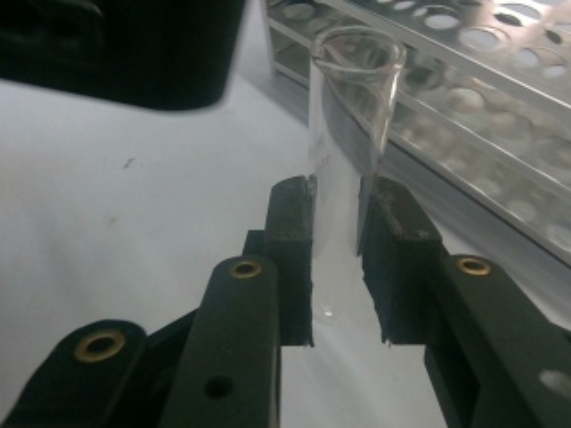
How far away does the point at 9,198 sit from the point where this was shot in mm? Around 222mm.
At what distance from the camera does the point at 250,195 appear in mm? Around 209mm.
How far does the point at 329,398 sit from the point at 138,386 in mm? Around 107mm.
